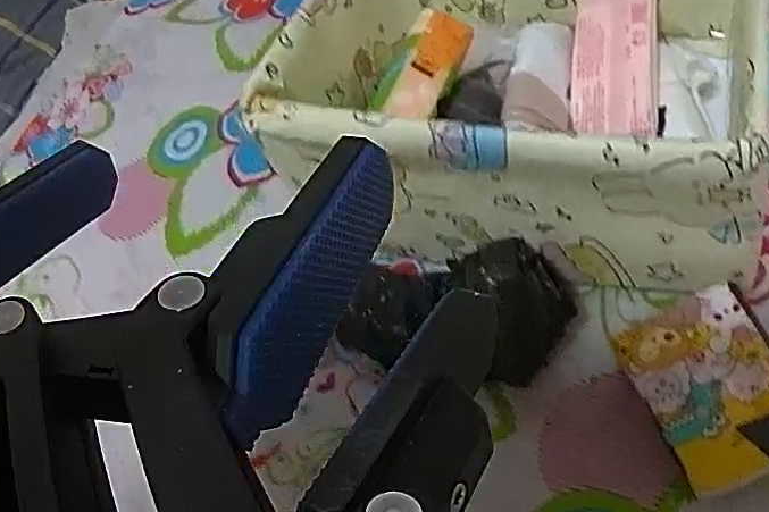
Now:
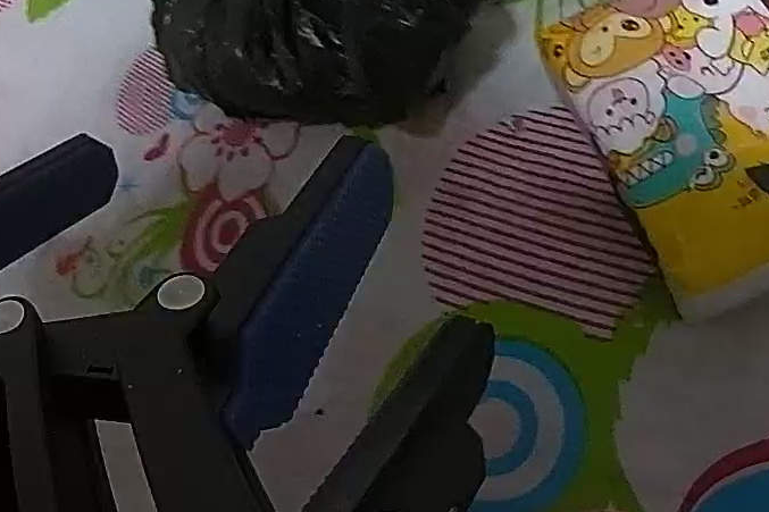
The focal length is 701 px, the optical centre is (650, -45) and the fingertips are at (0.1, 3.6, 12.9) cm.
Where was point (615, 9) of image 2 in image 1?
[659, 325]
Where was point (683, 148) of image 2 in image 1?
[700, 413]
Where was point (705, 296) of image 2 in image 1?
[711, 491]
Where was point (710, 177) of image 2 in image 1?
[715, 431]
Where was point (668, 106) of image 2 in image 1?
[692, 389]
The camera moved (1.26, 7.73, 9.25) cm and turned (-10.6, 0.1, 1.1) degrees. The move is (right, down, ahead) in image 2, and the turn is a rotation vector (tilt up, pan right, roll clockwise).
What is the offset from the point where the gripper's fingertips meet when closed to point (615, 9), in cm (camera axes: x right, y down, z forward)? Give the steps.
Same point in image 1: (659, 325)
Lens distortion: too large to triangulate
Estimated depth ≈ 15.7 cm
Right of the camera = (x - centre x) × depth / focal length = (615 - 650) × 15.7 / 701 = -0.8 cm
Down from the camera = (y - centre y) × depth / focal length = (9 - (-45)) × 15.7 / 701 = 1.2 cm
From the fingertips = (right, down, depth) - fingertips = (-0.8, 1.2, 15.7) - (0.1, 3.6, 12.9) = (-0.9, -2.4, 2.8) cm
Would the fingertips close on that exact spot? no
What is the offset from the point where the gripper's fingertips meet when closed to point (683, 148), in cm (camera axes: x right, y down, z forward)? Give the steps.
Same point in image 1: (700, 413)
Lens distortion: too large to triangulate
Estimated depth ≈ 13.1 cm
Right of the camera = (x - centre x) × depth / focal length = (683 - 650) × 13.1 / 701 = 0.6 cm
Down from the camera = (y - centre y) × depth / focal length = (148 - (-45)) × 13.1 / 701 = 3.6 cm
From the fingertips = (right, down, depth) - fingertips = (0.6, 3.6, 13.1) - (0.1, 3.6, 12.9) = (0.5, 0.0, 0.2) cm
Would the fingertips close on that exact spot? yes
